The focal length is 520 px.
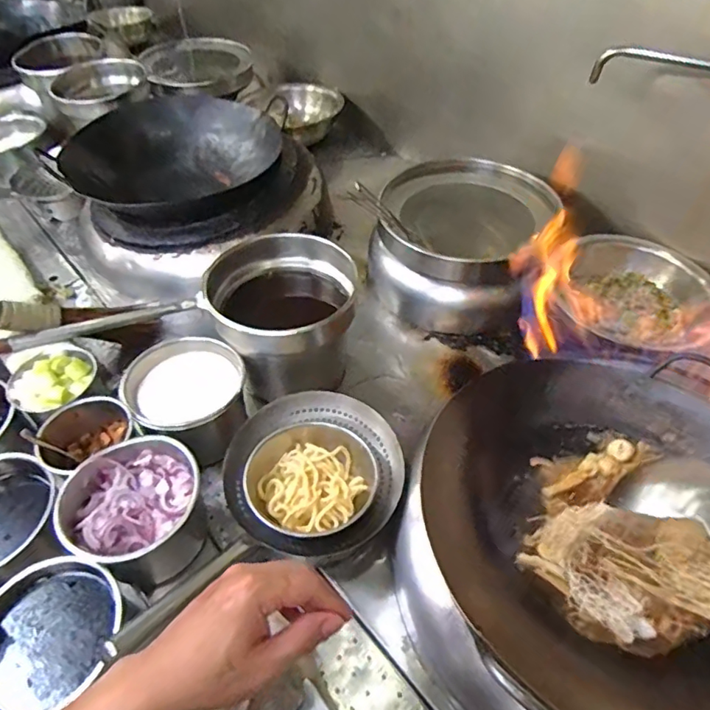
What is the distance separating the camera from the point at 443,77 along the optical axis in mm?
1265

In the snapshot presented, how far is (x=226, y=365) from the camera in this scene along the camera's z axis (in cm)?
78.7

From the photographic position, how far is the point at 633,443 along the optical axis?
67.7cm

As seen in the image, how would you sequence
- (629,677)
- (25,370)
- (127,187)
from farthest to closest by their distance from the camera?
(127,187) > (25,370) > (629,677)

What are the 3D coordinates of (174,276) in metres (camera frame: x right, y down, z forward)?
(-0.346, -0.151, 1.004)

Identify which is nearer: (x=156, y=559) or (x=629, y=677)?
(x=629, y=677)

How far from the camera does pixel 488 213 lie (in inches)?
40.63

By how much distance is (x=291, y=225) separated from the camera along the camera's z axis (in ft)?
3.45

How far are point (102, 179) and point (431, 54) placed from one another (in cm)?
81.0

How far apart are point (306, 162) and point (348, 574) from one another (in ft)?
2.69

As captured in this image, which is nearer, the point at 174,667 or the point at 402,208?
the point at 174,667

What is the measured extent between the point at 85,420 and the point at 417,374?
0.53 m

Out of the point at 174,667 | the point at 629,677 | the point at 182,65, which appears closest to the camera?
the point at 174,667

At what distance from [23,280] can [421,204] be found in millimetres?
757

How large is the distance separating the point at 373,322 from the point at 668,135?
60.8 centimetres

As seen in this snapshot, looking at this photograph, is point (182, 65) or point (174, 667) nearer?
point (174, 667)

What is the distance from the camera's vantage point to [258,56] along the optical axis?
1592 millimetres

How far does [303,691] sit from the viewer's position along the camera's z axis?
1.776ft

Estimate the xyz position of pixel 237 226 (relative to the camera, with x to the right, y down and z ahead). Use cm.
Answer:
(-22.6, -24.7, 100.3)

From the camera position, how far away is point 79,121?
1.21 m

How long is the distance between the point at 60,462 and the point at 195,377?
21.1 centimetres

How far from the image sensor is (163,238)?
1.00 metres

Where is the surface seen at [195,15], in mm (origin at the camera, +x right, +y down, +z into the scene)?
(-549, -1171, 1800)
